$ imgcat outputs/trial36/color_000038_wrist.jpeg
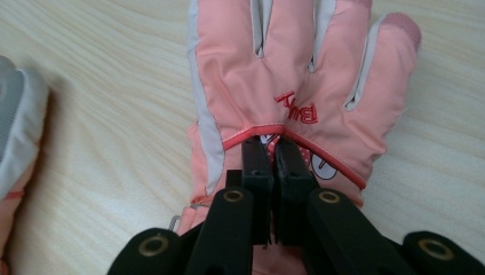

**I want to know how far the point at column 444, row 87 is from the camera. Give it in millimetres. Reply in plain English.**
It's 140 mm away.

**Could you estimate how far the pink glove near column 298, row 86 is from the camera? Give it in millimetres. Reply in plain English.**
It's 104 mm away.

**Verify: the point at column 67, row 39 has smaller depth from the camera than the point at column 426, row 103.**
no

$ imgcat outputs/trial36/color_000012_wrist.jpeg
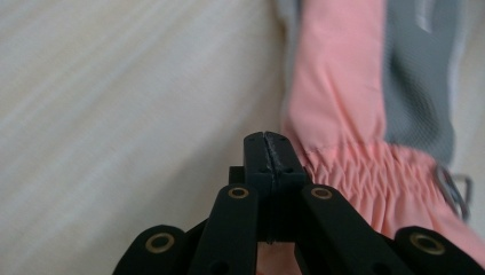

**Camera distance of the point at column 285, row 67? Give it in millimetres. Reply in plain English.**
138 mm, roughly.

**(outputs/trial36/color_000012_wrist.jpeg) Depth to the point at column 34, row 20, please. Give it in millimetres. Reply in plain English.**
Depth: 129 mm.

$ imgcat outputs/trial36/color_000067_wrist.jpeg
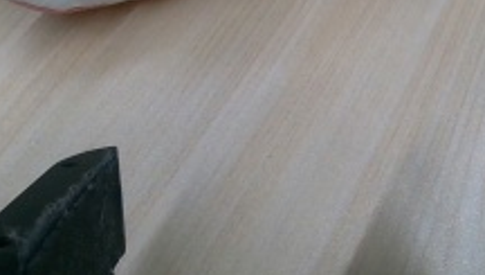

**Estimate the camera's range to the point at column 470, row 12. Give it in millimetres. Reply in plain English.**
The camera is 149 mm from the point at column 470, row 12.

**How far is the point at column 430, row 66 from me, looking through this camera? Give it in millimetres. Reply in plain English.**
Approximately 140 mm.

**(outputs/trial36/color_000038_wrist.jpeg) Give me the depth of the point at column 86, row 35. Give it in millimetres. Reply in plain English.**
It's about 208 mm away.

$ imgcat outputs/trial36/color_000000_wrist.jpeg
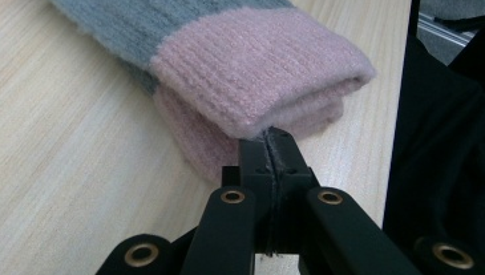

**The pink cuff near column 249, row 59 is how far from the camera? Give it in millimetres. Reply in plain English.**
The depth is 117 mm.

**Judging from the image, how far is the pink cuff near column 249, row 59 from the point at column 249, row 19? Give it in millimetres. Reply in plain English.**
Somewhere around 17 mm.

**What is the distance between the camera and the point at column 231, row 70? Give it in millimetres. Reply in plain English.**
I'd estimate 113 mm.

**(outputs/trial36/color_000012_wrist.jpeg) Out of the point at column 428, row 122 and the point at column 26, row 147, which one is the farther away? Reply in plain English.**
Farther: the point at column 428, row 122

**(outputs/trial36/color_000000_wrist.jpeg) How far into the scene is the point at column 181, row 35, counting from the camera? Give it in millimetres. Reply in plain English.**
Around 120 mm.

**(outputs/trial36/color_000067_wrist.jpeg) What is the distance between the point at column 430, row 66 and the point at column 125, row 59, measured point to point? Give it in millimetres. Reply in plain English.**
Close to 88 mm.

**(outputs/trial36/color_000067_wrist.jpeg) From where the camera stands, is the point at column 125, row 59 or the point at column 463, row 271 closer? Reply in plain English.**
The point at column 463, row 271 is nearer the lens.

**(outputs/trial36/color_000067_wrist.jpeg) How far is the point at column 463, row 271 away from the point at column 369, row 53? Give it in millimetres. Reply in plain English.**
Somewhere around 65 mm.

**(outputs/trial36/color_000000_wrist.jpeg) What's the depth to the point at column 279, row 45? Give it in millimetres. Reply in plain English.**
It's 122 mm away.

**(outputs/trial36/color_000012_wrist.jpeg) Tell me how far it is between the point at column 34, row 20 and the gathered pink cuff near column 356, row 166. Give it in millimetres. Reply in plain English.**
Roughly 180 mm in a straight line.

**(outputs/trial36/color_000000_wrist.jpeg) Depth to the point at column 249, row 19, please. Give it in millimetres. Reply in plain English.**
Roughly 118 mm.

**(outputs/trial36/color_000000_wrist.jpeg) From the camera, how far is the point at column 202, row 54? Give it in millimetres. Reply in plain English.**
Around 115 mm.

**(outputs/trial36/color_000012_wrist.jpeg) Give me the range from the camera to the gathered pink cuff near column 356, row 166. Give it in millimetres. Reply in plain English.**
Somewhere near 121 mm.

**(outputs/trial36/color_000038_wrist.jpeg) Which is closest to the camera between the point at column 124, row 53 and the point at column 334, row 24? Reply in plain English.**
The point at column 334, row 24, by the look of it.

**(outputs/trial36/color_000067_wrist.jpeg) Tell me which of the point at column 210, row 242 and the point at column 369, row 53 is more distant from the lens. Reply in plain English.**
Farther: the point at column 369, row 53

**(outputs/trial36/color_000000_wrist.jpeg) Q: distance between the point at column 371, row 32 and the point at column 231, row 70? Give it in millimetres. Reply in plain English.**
My estimate is 126 mm.

